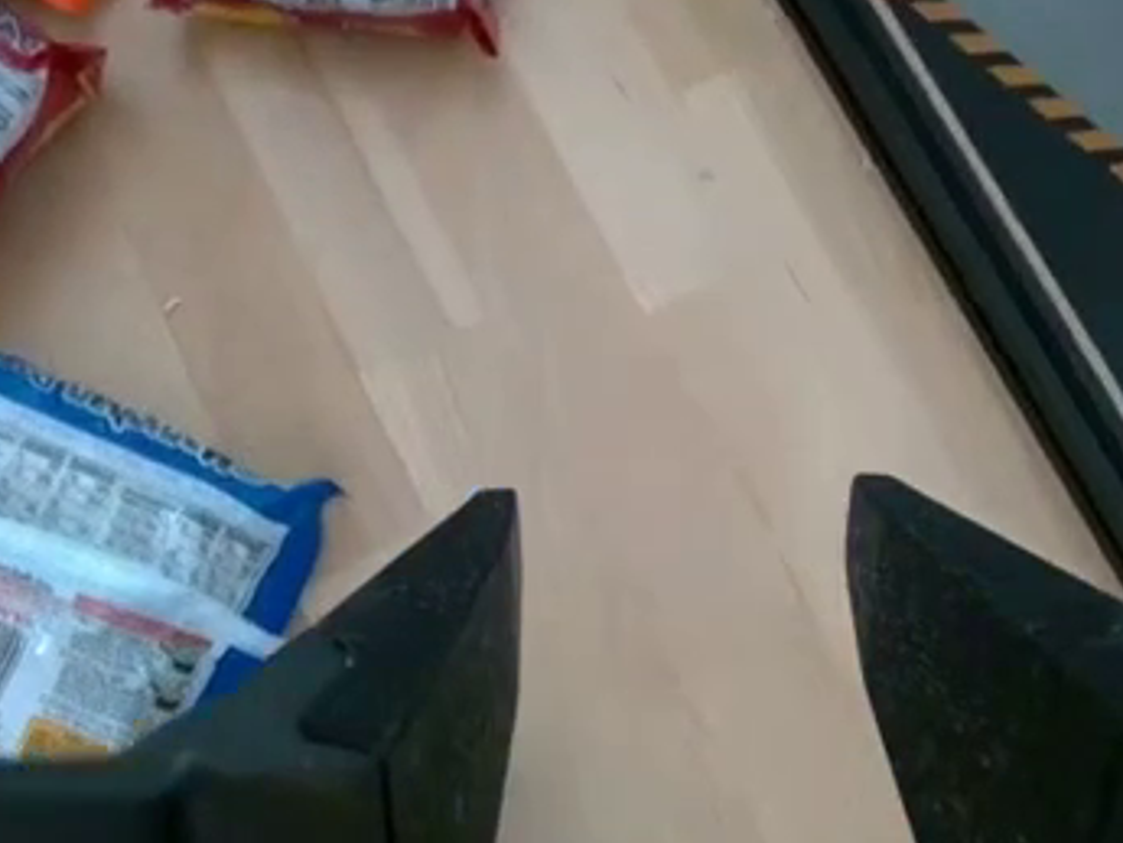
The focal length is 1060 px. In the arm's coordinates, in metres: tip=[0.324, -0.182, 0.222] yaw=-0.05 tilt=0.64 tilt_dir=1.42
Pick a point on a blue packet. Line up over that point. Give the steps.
Blue packet: at (30, 525)
Spot straight below the gripper: (552, 622)
Gap right in the image ≈ -0.145 m
Gap up in the image ≈ 0.024 m
Image right, in the arm's axes = (cos(yaw), sin(yaw)) = (cos(-0.05), sin(-0.05)) = (0.999, -0.050)
Image up, in the arm's axes = (-sin(yaw), cos(yaw)) = (0.050, 0.999)
Move = gap right × image right + gap up × image up = -0.145 × (0.999, -0.050) + 0.024 × (0.050, 0.999) = (-0.144, 0.031) m
New position = tip + move = (0.324, -0.182) + (-0.144, 0.031) = (0.180, -0.151) m
Length of the move = √((-0.144)² + 0.031²) = 0.147 m
Already lined up (within 0.02 m)? 0.147 ≥ 0.02, so no
